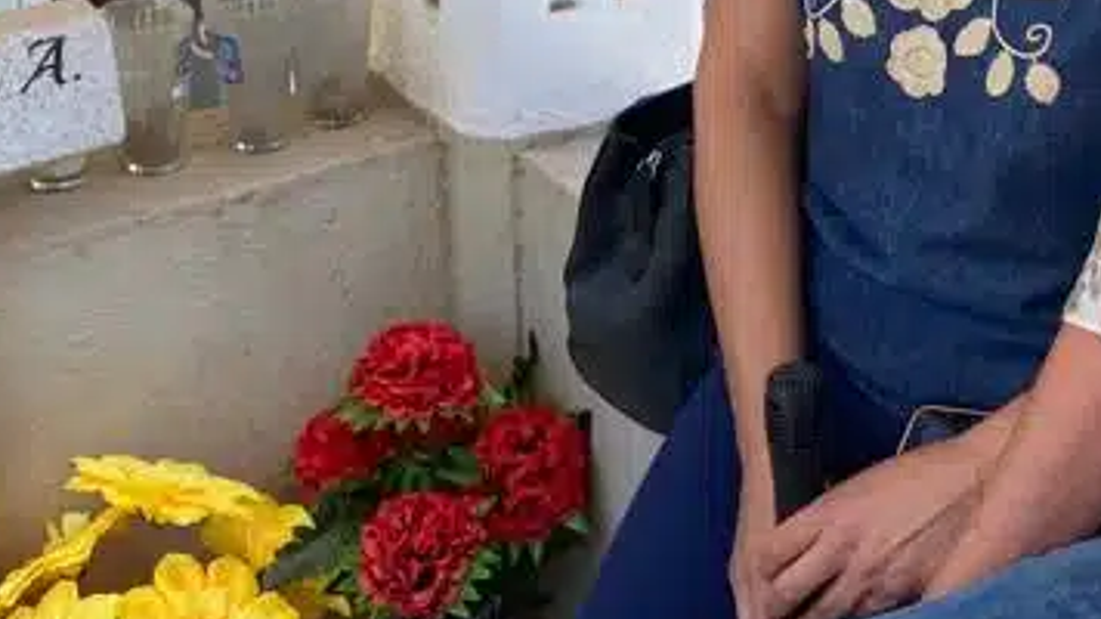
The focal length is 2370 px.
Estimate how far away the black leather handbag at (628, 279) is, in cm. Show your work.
Edges: (637, 100), (660, 434)
Real size ≈ 30.8 cm
Apparent size = √((660 - 637)² + (434 - 100)²) = 335 px
Distance = focal length · real size / apparent size = 2370 · 30.8 / 335 = 217.9 cm
